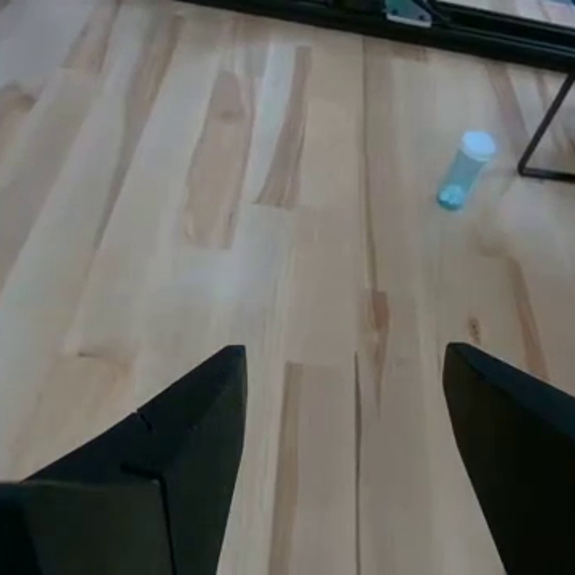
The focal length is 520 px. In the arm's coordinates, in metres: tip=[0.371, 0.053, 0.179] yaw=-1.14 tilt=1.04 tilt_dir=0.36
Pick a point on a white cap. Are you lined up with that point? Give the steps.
White cap: pixel (476, 141)
Where the gripper would land, going straight down: (278, 561)
Gap right in the picture ≈ 0.128 m
Gap up in the picture ≈ 0.269 m
Picture right, in the arm's axes = (cos(yaw), sin(yaw)) = (cos(-1.14), sin(-1.14)) = (0.418, -0.909)
Picture up, in the arm's axes = (-sin(yaw), cos(yaw)) = (0.909, 0.418)
Move = gap right × picture right + gap up × picture up = 0.128 × (0.418, -0.909) + 0.269 × (0.909, 0.418) = (0.298, -0.004) m
Goal = tip + move = (0.371, 0.053) + (0.298, -0.004) = (0.669, 0.049) m
Length of the move = √(0.298² + (-0.004)²) = 0.298 m
Lined up (within 0.02 m)? 0.298 ≥ 0.02, so no
